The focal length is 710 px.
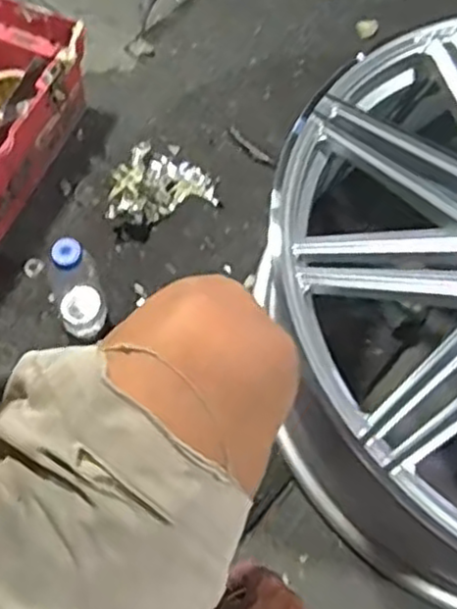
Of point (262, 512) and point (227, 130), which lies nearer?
point (262, 512)

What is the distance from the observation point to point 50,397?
0.438m

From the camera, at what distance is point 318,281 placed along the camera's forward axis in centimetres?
65.8

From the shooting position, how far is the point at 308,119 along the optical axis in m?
0.699

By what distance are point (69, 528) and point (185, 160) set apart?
26.16 inches

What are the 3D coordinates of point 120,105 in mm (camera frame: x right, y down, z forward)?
(-159, -294, 1008)

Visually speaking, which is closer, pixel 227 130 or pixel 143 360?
pixel 143 360

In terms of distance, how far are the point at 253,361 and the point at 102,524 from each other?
116mm

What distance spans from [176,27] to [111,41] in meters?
0.109

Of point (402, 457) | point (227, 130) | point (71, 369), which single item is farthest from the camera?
point (227, 130)

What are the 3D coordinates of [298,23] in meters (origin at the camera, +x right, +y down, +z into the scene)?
(0.114, -0.446, 1.083)

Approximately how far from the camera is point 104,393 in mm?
403

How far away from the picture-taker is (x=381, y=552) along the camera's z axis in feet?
2.605

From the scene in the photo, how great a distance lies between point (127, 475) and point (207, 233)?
0.576 metres

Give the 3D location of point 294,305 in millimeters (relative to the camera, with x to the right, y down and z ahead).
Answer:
(57, -1, 639)

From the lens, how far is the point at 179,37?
1.059 metres

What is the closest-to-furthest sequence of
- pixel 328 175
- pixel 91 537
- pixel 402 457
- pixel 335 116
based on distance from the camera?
1. pixel 91 537
2. pixel 402 457
3. pixel 335 116
4. pixel 328 175

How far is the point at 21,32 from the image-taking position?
2.952 ft

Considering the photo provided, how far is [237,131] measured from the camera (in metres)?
0.998

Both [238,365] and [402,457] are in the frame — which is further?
[402,457]

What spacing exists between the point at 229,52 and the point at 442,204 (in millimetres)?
505

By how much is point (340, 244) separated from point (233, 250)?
283 millimetres

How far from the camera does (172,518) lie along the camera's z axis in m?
0.396
